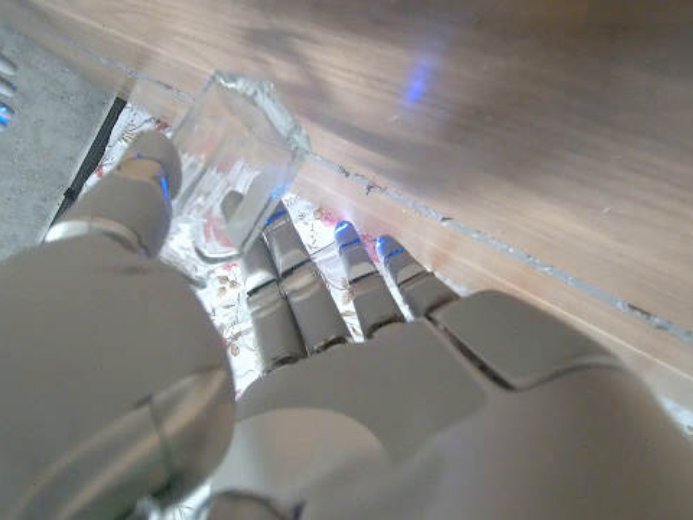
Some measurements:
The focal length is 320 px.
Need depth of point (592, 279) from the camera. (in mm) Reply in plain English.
Approximately 183 millimetres.
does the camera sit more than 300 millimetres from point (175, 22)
no
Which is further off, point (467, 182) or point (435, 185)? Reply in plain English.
I think point (435, 185).
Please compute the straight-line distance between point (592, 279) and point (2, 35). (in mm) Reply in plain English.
Roughly 1036 millimetres.
